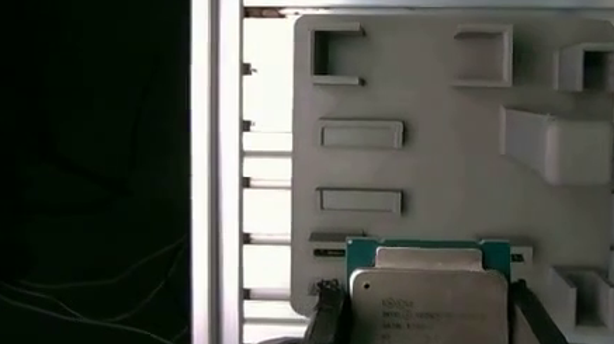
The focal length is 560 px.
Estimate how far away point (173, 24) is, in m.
1.21
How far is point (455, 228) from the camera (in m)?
0.38
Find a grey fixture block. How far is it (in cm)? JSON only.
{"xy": [569, 150], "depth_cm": 23.8}
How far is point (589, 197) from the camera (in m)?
0.38
